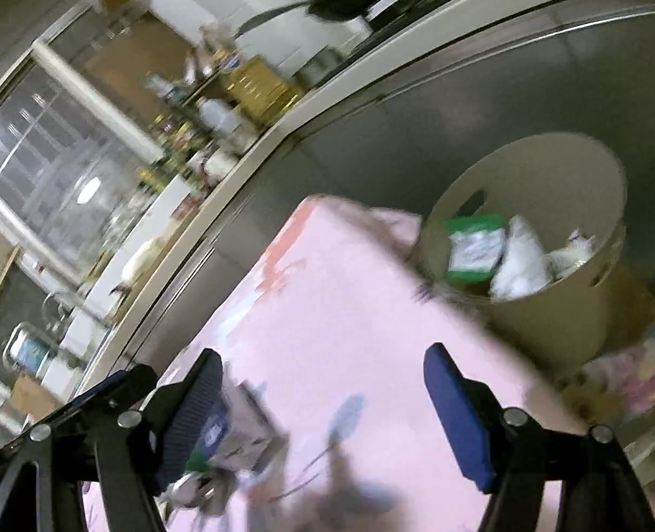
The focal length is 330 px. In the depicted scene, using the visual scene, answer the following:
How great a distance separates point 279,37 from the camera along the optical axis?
41.40 inches

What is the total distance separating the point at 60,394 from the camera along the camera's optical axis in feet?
3.384

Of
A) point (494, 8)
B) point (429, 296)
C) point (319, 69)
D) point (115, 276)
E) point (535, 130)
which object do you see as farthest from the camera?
point (115, 276)

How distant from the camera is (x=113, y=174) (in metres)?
1.257

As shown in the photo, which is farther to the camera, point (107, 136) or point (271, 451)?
point (107, 136)

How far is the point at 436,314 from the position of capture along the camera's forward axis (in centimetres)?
21.2

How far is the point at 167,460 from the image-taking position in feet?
0.221

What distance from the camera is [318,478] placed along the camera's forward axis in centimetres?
20.3

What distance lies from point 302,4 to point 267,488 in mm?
763

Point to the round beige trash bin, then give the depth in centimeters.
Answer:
(558,297), 19.3 centimeters

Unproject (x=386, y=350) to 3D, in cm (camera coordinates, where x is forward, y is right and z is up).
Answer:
(23.3, 4.3, -6.1)

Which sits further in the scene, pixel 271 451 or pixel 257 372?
pixel 257 372

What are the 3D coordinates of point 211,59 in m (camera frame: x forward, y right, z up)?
(1.069, -0.453, 0.813)

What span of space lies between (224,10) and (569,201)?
1294 mm

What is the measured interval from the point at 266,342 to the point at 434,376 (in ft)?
0.970

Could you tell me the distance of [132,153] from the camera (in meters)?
1.257

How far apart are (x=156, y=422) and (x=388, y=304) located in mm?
206

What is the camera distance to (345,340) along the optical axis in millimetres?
278
